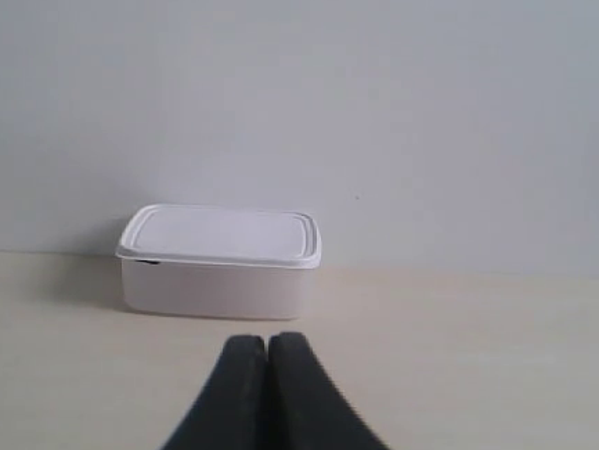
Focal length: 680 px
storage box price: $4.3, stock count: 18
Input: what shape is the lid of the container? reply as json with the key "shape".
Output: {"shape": "rounded rectangle"}
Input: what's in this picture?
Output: a lidded container sits on a pale flat surface against a plain wall, with the dark tips of a gripper at the bottom of the view.
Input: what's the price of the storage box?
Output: the storage box costs $4.3.
Input: Tell me the distance between the point at (71, 201) and the white container at (220, 259). Answer in centimetres. Digits only.
Output: 21.9
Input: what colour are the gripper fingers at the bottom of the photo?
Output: they're black.
Input: Please compare the point at (158, 169) and the white container at (220, 259) and say which is nearer to the camera.
Output: white container at (220, 259)
Input: Is the point at (349, 387) or is the point at (331, 7) the farther one from the camera?
Output: point at (331, 7)
